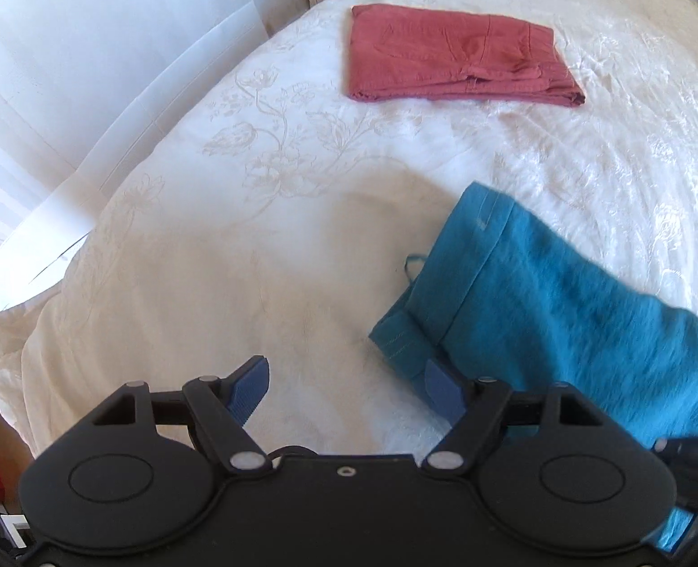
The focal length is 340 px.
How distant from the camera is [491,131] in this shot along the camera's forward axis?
0.310 m

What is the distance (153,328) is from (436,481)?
25.7 cm

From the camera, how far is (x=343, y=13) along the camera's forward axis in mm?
411

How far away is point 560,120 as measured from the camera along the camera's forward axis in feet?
1.008

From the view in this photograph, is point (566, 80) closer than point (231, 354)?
No

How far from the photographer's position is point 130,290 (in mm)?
248

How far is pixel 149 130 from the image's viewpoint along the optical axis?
0.843 metres

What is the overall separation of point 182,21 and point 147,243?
40.02 inches

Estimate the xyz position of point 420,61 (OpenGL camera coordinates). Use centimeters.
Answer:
(8.5, 26.5, -33.1)

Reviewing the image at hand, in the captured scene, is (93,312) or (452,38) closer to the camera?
(93,312)

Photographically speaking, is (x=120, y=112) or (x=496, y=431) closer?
(x=496, y=431)

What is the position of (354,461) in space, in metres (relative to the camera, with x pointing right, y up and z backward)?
(0.001, -0.037, -0.062)

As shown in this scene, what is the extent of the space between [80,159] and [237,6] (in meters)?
0.805

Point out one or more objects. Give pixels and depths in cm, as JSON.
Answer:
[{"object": "white bedspread", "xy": [232, 238], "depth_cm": 28.1}]

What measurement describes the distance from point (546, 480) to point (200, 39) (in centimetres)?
129.2

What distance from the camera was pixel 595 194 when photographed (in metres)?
0.266

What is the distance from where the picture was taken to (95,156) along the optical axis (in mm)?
709

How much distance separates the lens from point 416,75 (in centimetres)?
32.1
